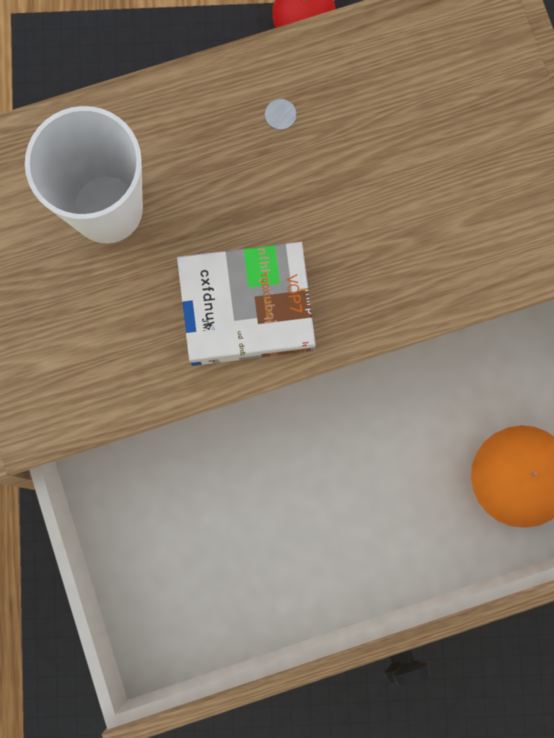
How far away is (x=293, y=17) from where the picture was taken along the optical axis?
143.4 cm

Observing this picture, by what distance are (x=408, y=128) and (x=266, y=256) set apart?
0.480 ft

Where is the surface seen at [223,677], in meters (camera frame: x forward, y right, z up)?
(0.876, -0.038, -0.220)

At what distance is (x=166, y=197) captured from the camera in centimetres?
87.6

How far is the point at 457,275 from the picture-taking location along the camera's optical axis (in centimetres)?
86.9

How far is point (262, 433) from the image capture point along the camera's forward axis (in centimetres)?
96.4

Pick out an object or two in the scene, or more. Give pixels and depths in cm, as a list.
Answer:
- cup (88, 172): 85.9 cm

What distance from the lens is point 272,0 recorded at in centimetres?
218.7

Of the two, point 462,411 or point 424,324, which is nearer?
point 424,324

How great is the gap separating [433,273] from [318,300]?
0.084 m

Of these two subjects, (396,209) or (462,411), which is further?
(462,411)

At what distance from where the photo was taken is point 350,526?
955mm

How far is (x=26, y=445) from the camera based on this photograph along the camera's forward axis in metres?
0.852

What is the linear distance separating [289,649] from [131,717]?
128 mm

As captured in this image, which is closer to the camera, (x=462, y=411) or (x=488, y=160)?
(x=488, y=160)

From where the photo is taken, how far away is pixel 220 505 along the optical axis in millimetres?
957

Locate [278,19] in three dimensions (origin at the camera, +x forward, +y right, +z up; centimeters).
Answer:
(144.8, 0.1, 41.3)
